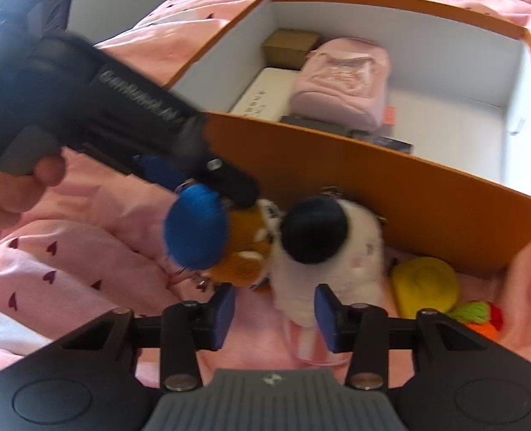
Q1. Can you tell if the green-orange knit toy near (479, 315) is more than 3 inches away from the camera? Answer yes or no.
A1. yes

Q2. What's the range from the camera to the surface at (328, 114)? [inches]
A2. 11.1 inches

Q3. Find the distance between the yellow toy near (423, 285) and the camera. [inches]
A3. 8.3 inches

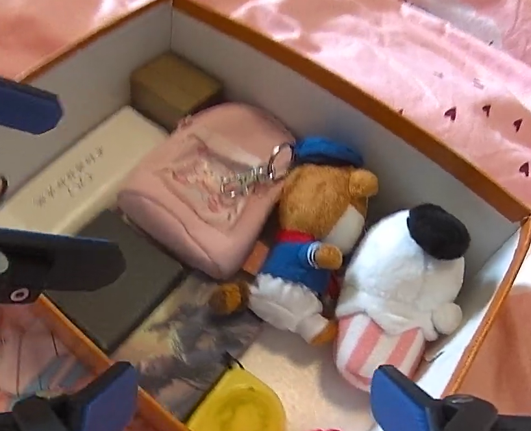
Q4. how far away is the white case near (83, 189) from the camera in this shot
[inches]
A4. 12.9 inches

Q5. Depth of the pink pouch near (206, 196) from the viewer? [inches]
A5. 12.1 inches

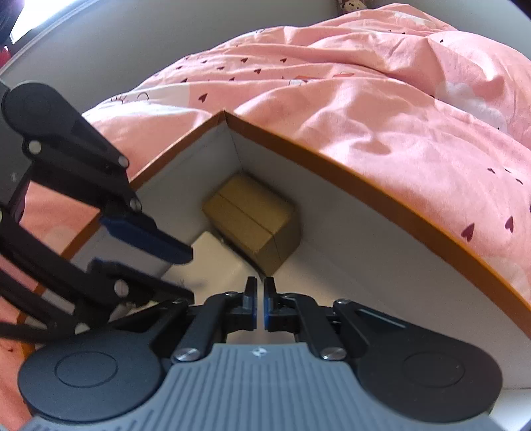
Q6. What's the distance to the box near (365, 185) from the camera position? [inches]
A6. 4.2 inches

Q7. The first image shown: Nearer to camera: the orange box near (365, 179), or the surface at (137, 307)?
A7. the orange box near (365, 179)

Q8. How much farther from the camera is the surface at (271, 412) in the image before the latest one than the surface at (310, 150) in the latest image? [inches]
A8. 5.7 inches

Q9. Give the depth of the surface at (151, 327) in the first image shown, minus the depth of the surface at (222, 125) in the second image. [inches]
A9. -9.7 inches

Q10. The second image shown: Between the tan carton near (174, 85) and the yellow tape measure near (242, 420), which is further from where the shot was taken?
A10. the tan carton

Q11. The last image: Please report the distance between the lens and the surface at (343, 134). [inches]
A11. 9.1 inches

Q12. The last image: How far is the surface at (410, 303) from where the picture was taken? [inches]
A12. 5.5 inches

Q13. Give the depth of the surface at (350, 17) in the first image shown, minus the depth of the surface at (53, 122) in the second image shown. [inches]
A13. 4.4 inches

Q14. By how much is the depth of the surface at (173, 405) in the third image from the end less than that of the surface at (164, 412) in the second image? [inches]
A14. 5.0 inches

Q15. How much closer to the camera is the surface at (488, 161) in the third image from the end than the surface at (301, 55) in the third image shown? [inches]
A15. 4.0 inches

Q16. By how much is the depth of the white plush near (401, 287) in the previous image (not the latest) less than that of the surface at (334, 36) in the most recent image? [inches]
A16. 4.6 inches

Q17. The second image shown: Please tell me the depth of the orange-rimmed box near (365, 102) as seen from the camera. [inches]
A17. 11.7 inches

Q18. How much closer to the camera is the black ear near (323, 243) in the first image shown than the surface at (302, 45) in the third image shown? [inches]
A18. 9.5 inches

